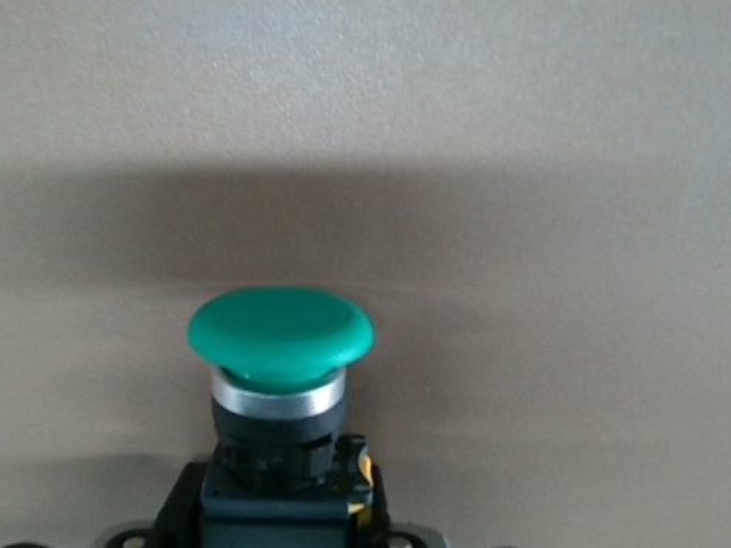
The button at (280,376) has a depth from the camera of 11.9 cm.
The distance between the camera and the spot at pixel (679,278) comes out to 15.1 cm.
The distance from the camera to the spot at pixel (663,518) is 16.8 cm.
